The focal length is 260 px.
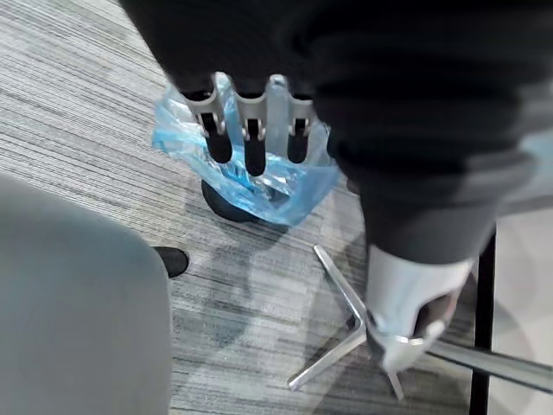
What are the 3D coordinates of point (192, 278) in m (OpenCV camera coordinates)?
(-0.186, 0.130, 0.533)

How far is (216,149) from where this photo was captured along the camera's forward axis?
165 mm

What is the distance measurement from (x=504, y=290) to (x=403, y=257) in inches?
38.15

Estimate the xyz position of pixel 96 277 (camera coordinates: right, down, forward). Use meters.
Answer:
(-0.092, 0.031, 0.129)

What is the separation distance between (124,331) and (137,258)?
0.141 feet

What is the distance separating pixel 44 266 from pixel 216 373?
513 mm

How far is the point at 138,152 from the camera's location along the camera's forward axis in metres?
0.531

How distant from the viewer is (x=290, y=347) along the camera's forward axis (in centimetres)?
59.3

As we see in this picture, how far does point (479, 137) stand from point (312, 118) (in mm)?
109

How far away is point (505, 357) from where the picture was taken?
34.4cm

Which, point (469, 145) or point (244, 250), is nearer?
point (469, 145)

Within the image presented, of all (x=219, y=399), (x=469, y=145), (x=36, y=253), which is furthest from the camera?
(x=219, y=399)

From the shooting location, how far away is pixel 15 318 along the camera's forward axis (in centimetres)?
9.3

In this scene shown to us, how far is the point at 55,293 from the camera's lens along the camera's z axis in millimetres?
108

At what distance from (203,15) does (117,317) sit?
0.459 ft

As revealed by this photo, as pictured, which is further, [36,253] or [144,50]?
[144,50]

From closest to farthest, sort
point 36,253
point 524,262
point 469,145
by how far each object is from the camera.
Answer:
point 469,145 < point 36,253 < point 524,262

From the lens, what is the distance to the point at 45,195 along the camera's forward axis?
0.425 ft

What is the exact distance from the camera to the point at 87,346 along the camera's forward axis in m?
0.114

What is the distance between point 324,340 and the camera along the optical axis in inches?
24.50

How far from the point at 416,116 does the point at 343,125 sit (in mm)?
14

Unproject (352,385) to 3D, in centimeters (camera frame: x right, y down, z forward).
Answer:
(16.7, 40.8, 62.7)

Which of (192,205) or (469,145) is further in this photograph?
(192,205)
